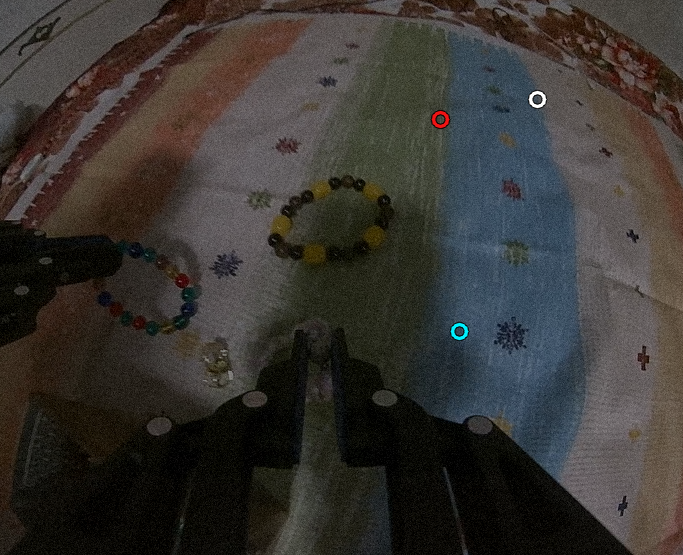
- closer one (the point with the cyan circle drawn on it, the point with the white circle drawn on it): point with the cyan circle drawn on it
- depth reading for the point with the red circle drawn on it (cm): 25.3
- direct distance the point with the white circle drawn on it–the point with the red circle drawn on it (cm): 17.0
